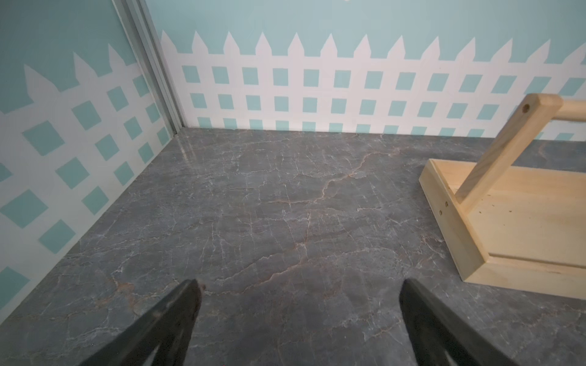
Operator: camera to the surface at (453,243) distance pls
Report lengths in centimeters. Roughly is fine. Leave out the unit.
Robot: 23
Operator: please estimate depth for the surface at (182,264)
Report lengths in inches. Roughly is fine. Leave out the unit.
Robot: 9
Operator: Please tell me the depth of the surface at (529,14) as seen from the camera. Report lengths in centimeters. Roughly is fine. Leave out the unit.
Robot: 32
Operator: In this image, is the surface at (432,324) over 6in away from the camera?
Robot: no
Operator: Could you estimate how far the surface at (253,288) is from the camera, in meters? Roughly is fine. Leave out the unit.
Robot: 0.20
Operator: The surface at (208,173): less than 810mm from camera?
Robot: yes
